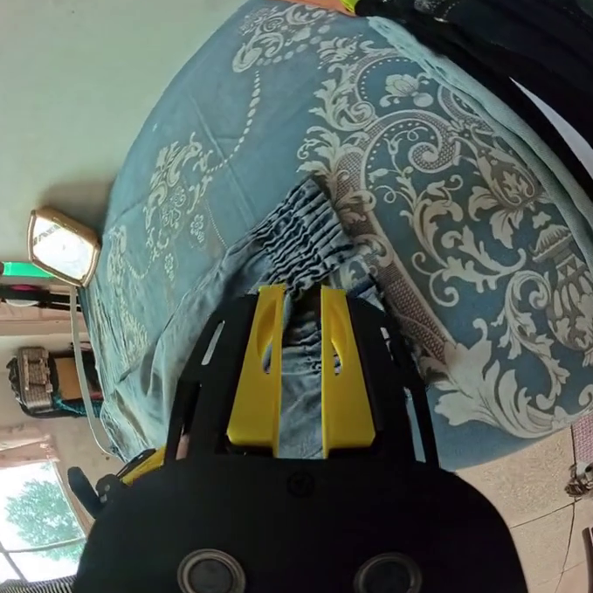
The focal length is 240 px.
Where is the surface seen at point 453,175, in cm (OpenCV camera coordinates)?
(14.8, -11.4, 18.6)

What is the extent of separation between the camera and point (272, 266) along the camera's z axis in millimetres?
296

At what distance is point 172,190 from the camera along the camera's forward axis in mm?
515

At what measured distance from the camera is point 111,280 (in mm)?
845

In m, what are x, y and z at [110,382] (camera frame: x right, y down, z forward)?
(-0.903, 0.415, 0.943)

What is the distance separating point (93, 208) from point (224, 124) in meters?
1.044

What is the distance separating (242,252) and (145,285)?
1.537ft

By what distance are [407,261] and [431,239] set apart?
31 mm

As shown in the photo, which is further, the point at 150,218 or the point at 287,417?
the point at 150,218

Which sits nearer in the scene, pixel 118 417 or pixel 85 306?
pixel 118 417

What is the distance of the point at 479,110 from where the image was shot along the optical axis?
160 millimetres

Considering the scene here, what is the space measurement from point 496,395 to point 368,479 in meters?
0.198

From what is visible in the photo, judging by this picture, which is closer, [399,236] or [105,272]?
[399,236]

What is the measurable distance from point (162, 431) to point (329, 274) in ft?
1.938

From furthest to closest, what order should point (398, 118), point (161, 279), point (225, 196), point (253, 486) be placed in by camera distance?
point (161, 279), point (225, 196), point (398, 118), point (253, 486)

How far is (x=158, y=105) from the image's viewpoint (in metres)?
0.630

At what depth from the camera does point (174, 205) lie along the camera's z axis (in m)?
0.507

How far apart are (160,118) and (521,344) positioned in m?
1.004

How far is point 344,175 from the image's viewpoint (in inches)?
10.09

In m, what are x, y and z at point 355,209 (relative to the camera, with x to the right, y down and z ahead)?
(0.063, -0.094, 0.249)

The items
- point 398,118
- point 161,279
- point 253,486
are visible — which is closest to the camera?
point 253,486

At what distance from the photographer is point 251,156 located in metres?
0.353

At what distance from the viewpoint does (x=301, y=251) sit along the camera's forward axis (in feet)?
0.880
